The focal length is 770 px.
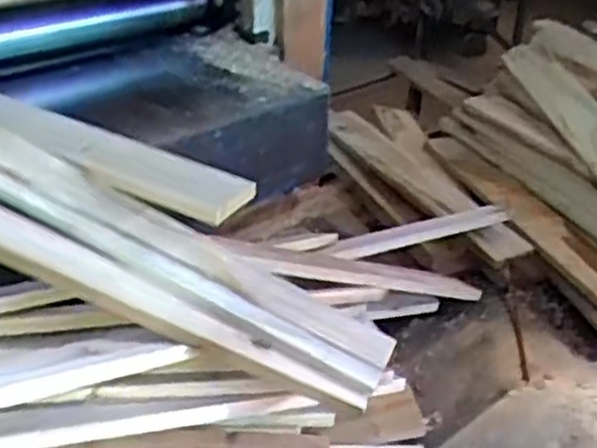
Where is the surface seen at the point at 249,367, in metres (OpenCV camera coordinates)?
(-0.041, 0.124, 0.665)

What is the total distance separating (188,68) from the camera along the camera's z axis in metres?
0.99

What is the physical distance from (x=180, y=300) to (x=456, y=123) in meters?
0.75

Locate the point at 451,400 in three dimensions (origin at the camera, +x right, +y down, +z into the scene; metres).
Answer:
(0.175, 0.202, 0.860)

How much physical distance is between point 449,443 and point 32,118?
1.798ft

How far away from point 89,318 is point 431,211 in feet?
1.88

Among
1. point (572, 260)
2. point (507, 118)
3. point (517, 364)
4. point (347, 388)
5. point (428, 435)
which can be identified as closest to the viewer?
point (347, 388)

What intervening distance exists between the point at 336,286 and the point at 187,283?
22.5 cm

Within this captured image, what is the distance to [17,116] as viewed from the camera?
2.698 ft

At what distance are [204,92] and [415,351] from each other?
1.304ft

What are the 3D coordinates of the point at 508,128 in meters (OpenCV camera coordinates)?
(0.336, -0.153, 1.206)

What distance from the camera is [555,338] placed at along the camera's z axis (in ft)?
3.12

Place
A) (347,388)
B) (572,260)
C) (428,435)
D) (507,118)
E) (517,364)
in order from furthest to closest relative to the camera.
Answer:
1. (507,118)
2. (572,260)
3. (517,364)
4. (428,435)
5. (347,388)

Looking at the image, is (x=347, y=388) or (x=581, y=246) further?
(x=581, y=246)

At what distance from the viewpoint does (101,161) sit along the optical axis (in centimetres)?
74.2

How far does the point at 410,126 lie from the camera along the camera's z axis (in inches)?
53.85

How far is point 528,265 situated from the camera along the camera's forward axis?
3.372 ft

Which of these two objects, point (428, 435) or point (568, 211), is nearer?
point (428, 435)

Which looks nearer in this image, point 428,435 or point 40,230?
point 40,230

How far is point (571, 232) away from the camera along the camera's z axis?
1052 mm

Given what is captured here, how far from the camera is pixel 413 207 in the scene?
1148mm

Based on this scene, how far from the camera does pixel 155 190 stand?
719 millimetres

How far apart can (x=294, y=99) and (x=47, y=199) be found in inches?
12.33
